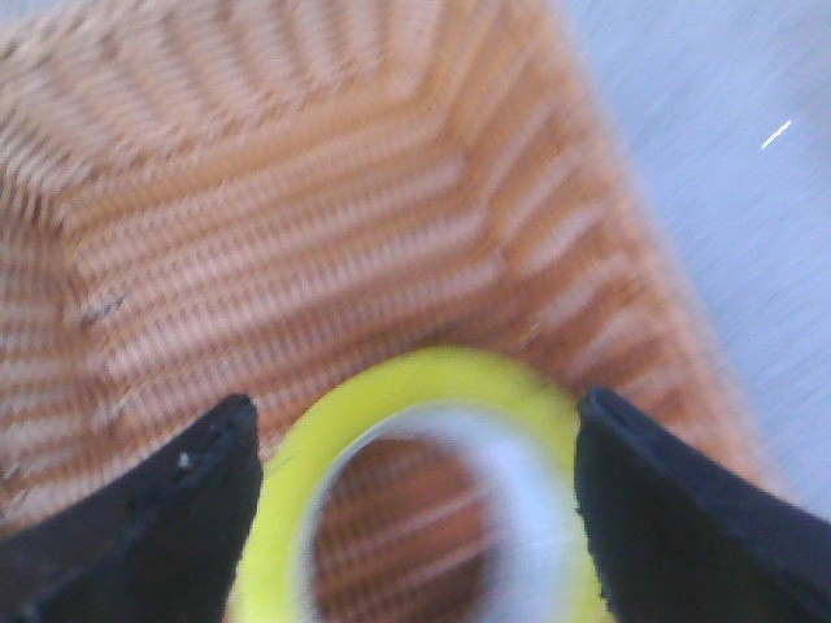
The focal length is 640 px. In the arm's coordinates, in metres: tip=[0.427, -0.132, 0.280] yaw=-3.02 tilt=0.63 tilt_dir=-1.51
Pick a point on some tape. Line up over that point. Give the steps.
Tape: pixel (477, 403)
Where the gripper would land: (385, 464)
Offset right in the picture ~ 0.028 m
Offset up in the picture ~ 0.021 m
Picture right, in the arm's axes = (cos(yaw), sin(yaw)) = (cos(-3.02), sin(-3.02)) = (-0.993, -0.121)
Picture up, in the arm's axes = (-sin(yaw), cos(yaw)) = (0.121, -0.993)
Move = offset right * picture right + offset up * picture up = 0.028 * (-0.993, -0.121) + 0.021 * (0.121, -0.993) = (-0.025, -0.024) m
New position = tip + move = (0.427, -0.132) + (-0.025, -0.024) = (0.402, -0.156) m
Length of the move = sqrt((-0.025)**2 + (-0.024)**2) = 0.035 m
Lined up to begin with (within 0.02 m)? 0.035 >= 0.02, so no
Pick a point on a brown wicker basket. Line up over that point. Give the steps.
Brown wicker basket: pixel (264, 197)
Where the gripper would land: (385, 464)
Offset right in the picture ~ -0.058 m
Offset up in the picture ~ 0.111 m
Picture right, in the arm's axes = (cos(yaw), sin(yaw)) = (cos(-3.02), sin(-3.02)) = (-0.993, -0.121)
Picture up, in the arm's axes = (-sin(yaw), cos(yaw)) = (0.121, -0.993)
Move = offset right * picture right + offset up * picture up = -0.058 * (-0.993, -0.121) + 0.111 * (0.121, -0.993) = (0.071, -0.103) m
New position = tip + move = (0.427, -0.132) + (0.071, -0.103) = (0.498, -0.235) m
Length of the move = sqrt(0.071**2 + (-0.103)**2) = 0.125 m
Lined up to begin with (within 0.02 m)? 0.125 >= 0.02, so no
